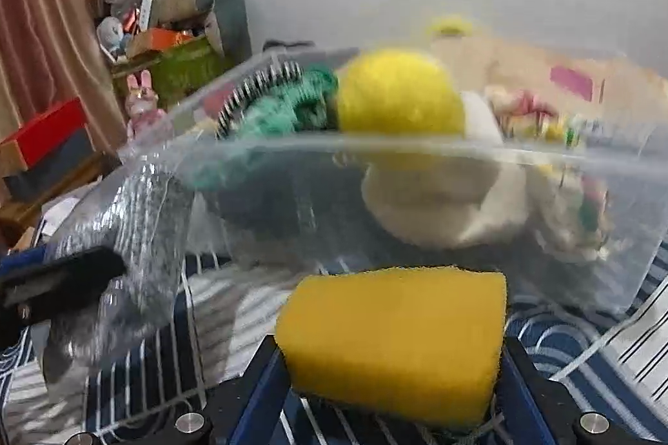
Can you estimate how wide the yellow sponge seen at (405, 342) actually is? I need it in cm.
~4.3 cm
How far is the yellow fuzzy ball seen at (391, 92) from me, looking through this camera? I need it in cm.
~12.2 cm
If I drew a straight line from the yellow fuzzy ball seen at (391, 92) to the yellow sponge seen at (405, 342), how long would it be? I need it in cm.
~7.8 cm
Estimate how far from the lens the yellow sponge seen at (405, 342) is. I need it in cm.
~10.3 cm
